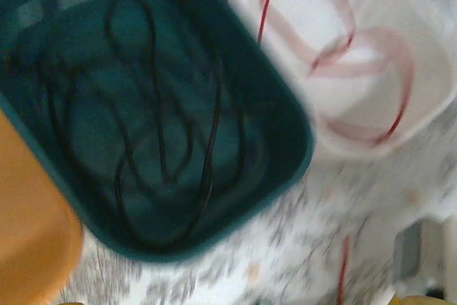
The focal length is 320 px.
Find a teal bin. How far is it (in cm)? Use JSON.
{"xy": [154, 111], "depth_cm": 26.3}
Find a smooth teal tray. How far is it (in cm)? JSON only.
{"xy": [279, 140], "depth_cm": 25.7}
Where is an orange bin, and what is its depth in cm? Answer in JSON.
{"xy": [25, 231], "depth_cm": 22.9}
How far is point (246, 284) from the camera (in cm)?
26.3
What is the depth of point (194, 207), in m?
0.258
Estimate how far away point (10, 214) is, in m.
0.228
